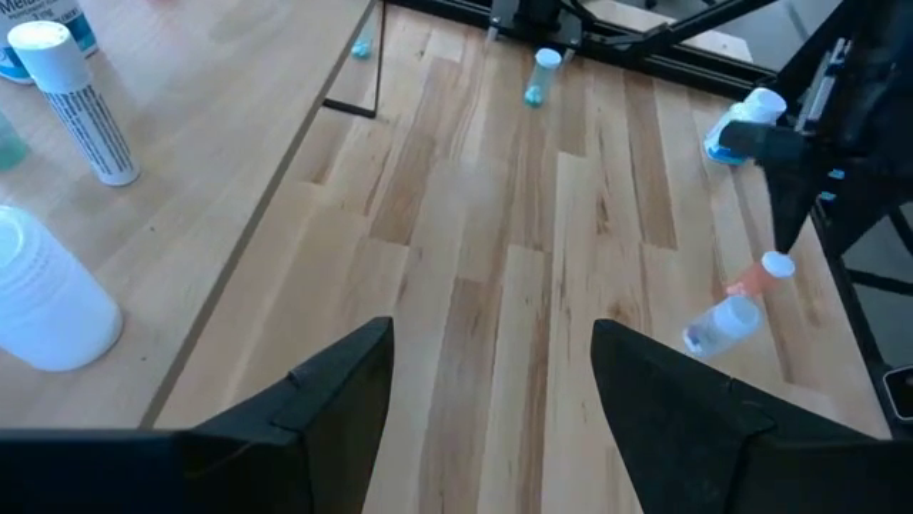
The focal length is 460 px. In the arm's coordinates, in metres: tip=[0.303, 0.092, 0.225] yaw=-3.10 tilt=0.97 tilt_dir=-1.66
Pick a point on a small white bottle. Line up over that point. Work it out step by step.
Small white bottle: at (43, 43)
Spot straight below the gripper: (410, 496)
Gap right in the image ≈ -0.157 m
Gap up in the image ≈ 0.110 m
Image right, in the arm's axes = (cos(yaw), sin(yaw)) = (cos(-3.10), sin(-3.10)) = (-0.999, -0.042)
Image up, in the arm's axes = (-sin(yaw), cos(yaw)) = (0.042, -0.999)
Move = gap right * image right + gap up * image up = -0.157 * (-0.999, -0.042) + 0.110 * (0.042, -0.999) = (0.161, -0.103) m
Target = tip + move = (0.303, 0.092) + (0.161, -0.103) = (0.464, -0.011) m
Distance to move = sqrt(0.161^2 + (-0.103)^2) = 0.191 m
Lined up before moving (within 0.02 m)? 0.191 >= 0.02, so no
